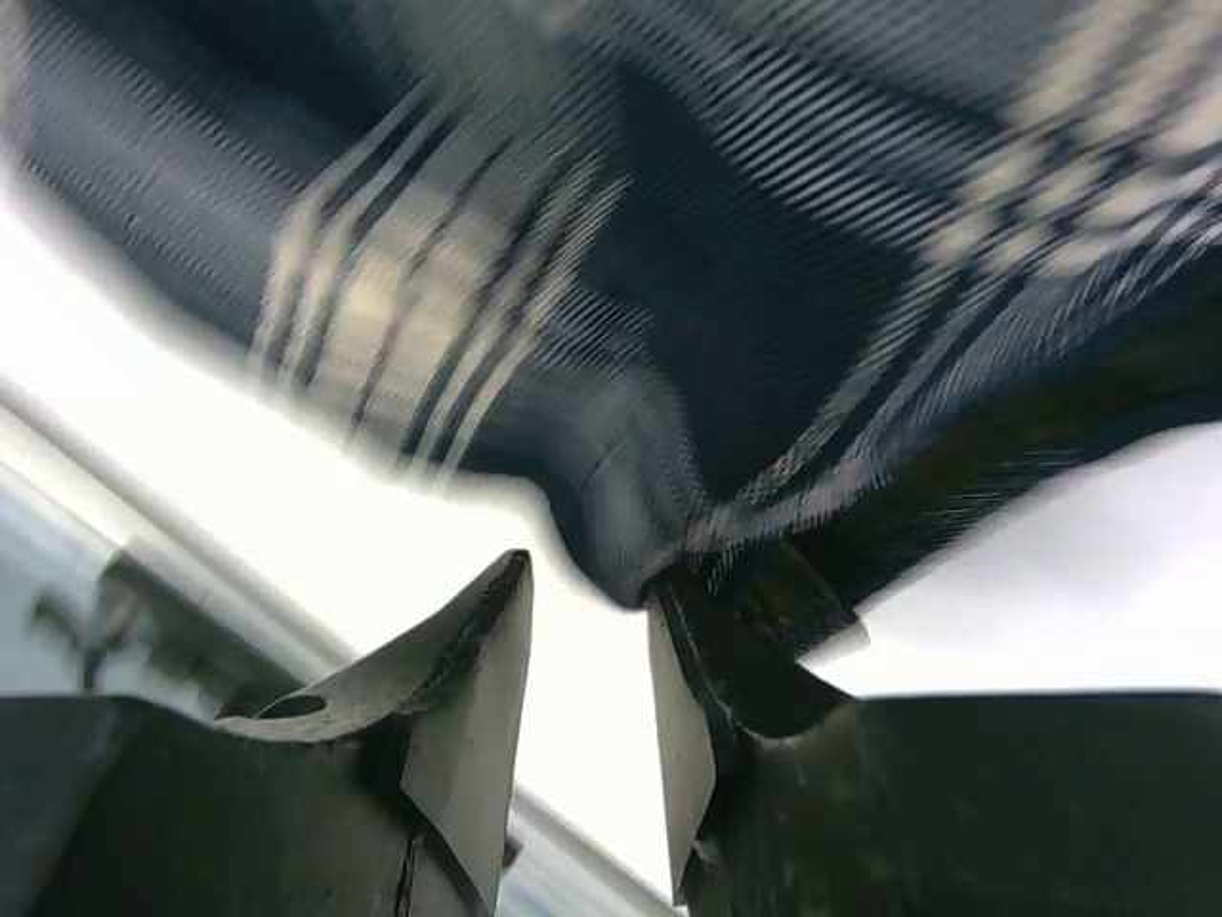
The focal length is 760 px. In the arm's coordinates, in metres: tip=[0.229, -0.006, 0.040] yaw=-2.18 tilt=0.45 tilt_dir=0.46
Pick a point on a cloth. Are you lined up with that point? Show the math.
Cloth: at (787, 281)
Spot straight below the gripper: (604, 536)
Offset right in the picture ≈ 0.030 m
Offset up in the picture ≈ 0.061 m
Picture right, in the arm's axes = (cos(yaw), sin(yaw)) = (cos(-2.18), sin(-2.18)) = (-0.572, -0.820)
Picture up, in the arm's axes = (-sin(yaw), cos(yaw)) = (0.820, -0.572)
Move = offset right × picture right + offset up × picture up = 0.030 × (-0.572, -0.820) + 0.061 × (0.820, -0.572) = (0.033, -0.059) m
New position = tip + move = (0.229, -0.006) + (0.033, -0.059) = (0.262, -0.065) m
Distance to move = √(0.033² + (-0.059)²) = 0.068 m
Lined up (within 0.02 m)? 0.068 ≥ 0.02, so no
